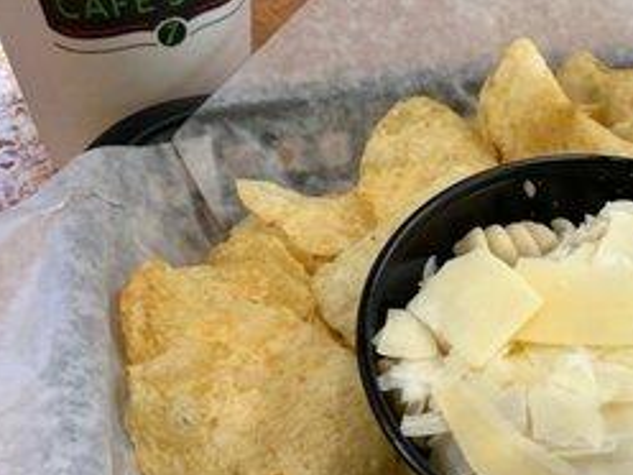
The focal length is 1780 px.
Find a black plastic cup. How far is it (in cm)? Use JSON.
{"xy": [573, 203], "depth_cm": 40.1}
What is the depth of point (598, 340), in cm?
35.5
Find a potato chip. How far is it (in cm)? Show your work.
Position in the image: (256, 417)
Edges: (131, 394), (386, 445)
Span in pixels = sqrt((386 - 131)^2 + (445 - 394)^2) = 260 px
Real span ≈ 5.2 cm
Depth = focal length * real span / span in pixels = 1780 * 5.2 / 260 = 35.6 cm
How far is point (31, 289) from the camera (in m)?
0.357
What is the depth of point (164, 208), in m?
0.410
